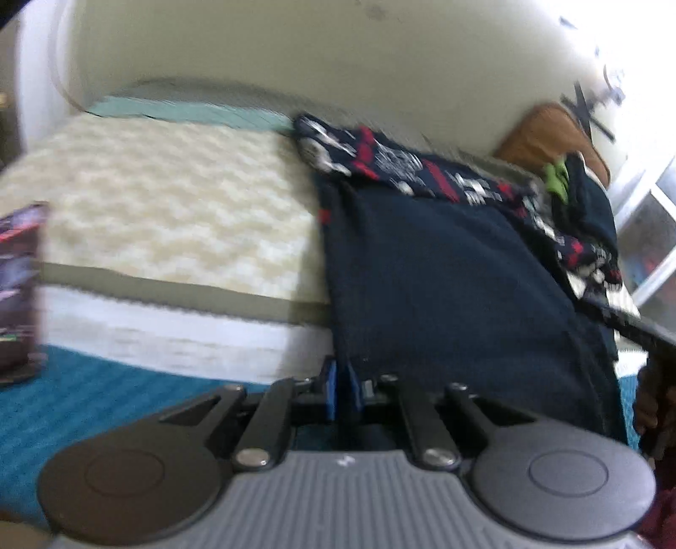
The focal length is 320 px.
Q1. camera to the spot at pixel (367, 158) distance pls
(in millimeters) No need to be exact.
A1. 332 mm

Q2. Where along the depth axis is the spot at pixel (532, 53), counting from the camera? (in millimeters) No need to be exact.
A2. 385 mm

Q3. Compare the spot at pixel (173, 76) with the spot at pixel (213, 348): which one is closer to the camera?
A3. the spot at pixel (213, 348)

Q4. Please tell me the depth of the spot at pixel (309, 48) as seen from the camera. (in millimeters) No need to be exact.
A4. 397 mm

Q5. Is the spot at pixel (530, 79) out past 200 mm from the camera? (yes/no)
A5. yes

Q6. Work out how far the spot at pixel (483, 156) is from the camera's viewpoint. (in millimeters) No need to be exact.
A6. 557 mm

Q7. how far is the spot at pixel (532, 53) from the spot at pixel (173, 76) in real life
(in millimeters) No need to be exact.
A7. 647 mm

